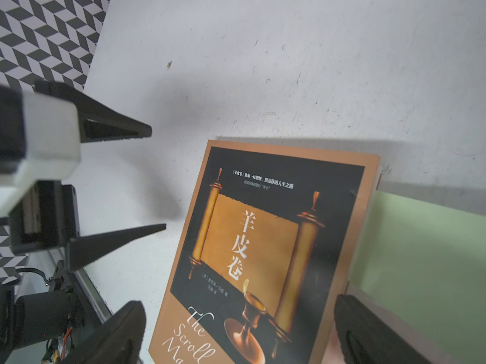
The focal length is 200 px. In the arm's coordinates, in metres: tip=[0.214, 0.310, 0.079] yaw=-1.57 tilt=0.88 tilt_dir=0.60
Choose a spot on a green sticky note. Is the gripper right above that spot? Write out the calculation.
Green sticky note: at (439, 252)
Spot straight below the gripper: (265, 281)
Offset right in the picture ≈ 0.091 m
Offset up in the picture ≈ 0.022 m
Picture right, in the arm's axes = (cos(yaw), sin(yaw)) = (cos(-1.57), sin(-1.57)) = (0.001, -1.000)
Picture up, in the arm's axes = (-sin(yaw), cos(yaw)) = (1.000, 0.001)
Move = offset right · picture right + offset up · picture up = 0.091 · (0.001, -1.000) + 0.022 · (1.000, 0.001) = (0.022, -0.091) m
Goal = tip + move = (0.214, 0.310) + (0.022, -0.091) = (0.236, 0.219) m
Distance to move = √(0.022² + (-0.091)²) = 0.094 m
Lined up (within 0.02 m)? 0.094 ≥ 0.02, so no
